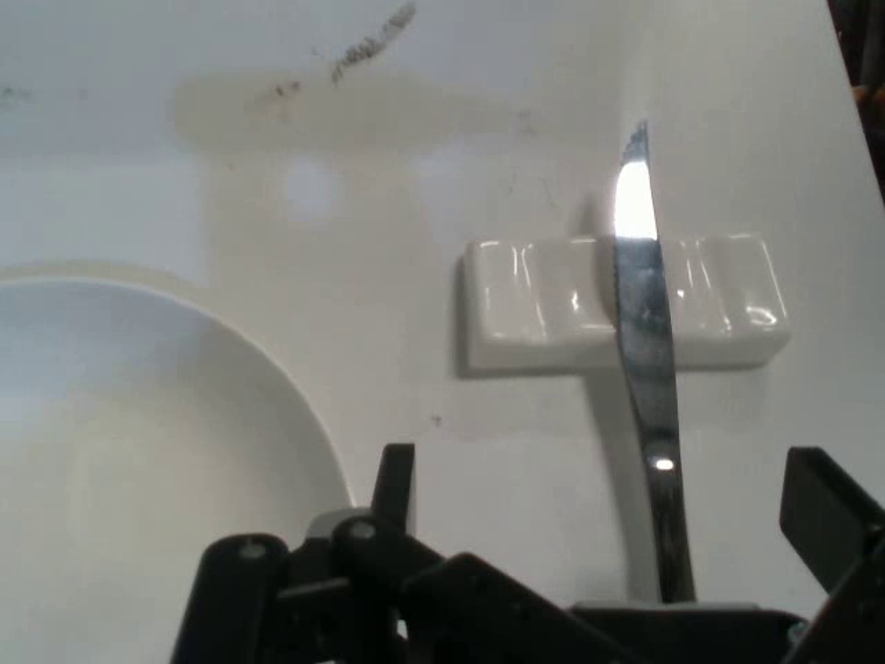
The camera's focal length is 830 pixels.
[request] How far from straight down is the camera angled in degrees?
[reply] Around 21°
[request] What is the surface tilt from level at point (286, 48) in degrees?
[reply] Around 0°
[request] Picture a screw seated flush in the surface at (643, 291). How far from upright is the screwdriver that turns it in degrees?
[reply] Around 16°
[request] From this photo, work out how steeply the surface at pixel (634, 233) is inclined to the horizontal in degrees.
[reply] Around 26°
